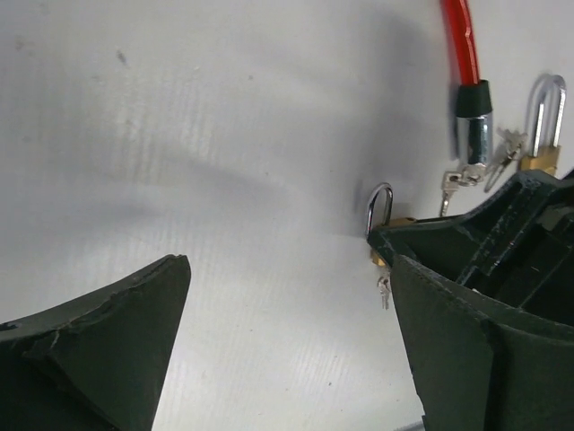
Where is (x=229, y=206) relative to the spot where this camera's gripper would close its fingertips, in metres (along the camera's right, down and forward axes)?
(-0.032, -0.025, 0.046)

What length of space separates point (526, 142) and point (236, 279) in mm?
312

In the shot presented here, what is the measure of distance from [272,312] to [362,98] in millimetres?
151

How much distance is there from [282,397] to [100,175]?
0.671ft

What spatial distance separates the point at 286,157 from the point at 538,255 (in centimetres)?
13.4

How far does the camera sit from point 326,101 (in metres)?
0.209

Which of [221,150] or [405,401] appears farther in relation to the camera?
[405,401]

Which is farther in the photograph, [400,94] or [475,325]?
[400,94]

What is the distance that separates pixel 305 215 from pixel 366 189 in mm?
52

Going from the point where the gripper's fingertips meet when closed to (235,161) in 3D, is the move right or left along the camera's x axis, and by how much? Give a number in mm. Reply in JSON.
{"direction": "left", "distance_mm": 28}

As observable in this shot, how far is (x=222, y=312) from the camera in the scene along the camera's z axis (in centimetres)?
21.4

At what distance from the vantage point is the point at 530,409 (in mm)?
63

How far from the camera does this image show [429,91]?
25.0 centimetres

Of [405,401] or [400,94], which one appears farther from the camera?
[405,401]

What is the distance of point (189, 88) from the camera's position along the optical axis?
16.7cm

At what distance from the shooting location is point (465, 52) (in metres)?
0.242

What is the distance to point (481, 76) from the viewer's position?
27.5 cm

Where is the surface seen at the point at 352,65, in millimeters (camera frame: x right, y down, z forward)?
(39, -92, 210)

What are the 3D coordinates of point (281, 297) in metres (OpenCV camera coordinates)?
(-0.004, 0.052, 0.235)

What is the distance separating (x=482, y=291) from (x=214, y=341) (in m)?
0.154

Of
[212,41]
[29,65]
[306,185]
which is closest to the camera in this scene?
[29,65]

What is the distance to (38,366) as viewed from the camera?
6.3 cm

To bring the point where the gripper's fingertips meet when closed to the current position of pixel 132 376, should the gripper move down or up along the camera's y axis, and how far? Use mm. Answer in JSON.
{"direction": "down", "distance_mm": 27}

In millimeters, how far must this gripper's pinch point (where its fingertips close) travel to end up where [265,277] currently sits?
77

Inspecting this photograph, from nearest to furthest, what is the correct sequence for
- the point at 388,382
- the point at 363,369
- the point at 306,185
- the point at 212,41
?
1. the point at 212,41
2. the point at 306,185
3. the point at 363,369
4. the point at 388,382

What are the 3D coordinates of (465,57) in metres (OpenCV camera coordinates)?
(0.125, -0.113, 0.245)

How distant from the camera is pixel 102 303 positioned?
9.0cm
